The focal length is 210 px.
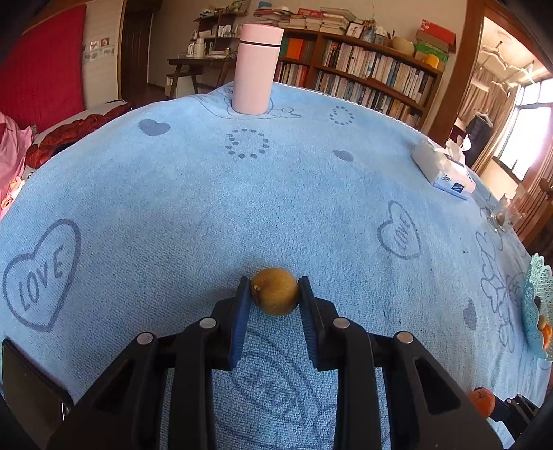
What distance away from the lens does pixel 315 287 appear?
13.5cm

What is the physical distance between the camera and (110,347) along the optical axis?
2.79 inches

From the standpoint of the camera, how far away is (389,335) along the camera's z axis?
4.60 inches

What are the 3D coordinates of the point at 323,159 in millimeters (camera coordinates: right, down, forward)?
(58, -81, 237)

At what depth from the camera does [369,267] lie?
0.154 meters

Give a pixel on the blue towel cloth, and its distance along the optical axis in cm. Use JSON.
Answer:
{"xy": [242, 194], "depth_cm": 17.0}

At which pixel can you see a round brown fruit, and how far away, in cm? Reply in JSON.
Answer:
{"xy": [275, 293], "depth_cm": 10.6}

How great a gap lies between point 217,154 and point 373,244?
0.166m

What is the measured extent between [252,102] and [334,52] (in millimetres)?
1287

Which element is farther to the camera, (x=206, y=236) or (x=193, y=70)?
(x=193, y=70)

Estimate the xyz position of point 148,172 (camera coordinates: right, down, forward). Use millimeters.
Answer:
(-97, -43, 141)

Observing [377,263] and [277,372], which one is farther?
[377,263]

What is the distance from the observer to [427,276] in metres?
0.158

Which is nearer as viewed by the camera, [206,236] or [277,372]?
[277,372]

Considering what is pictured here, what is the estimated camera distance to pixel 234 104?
0.310 m

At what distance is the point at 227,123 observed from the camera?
249mm

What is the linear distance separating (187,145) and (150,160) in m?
0.046

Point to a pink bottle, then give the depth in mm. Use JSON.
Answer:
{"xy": [258, 69], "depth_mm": 257}

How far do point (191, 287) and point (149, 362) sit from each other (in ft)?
0.204

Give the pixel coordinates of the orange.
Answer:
(482, 398)

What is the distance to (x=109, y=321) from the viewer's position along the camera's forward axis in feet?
0.257
